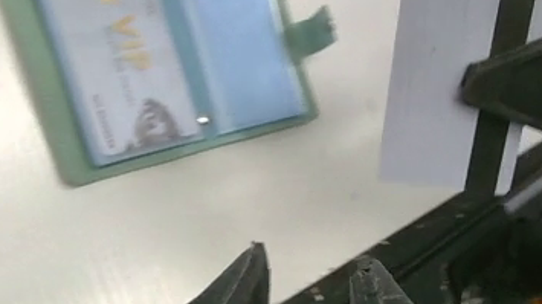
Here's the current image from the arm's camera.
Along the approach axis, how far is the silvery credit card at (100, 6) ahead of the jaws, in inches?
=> Roughly 6.5 in.
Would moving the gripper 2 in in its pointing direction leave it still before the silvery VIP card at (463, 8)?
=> Yes.
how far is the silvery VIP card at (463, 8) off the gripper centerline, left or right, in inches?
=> Right: 2.0 in.
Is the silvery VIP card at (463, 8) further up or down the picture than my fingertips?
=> Up.
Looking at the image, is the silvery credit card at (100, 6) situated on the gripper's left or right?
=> Left.
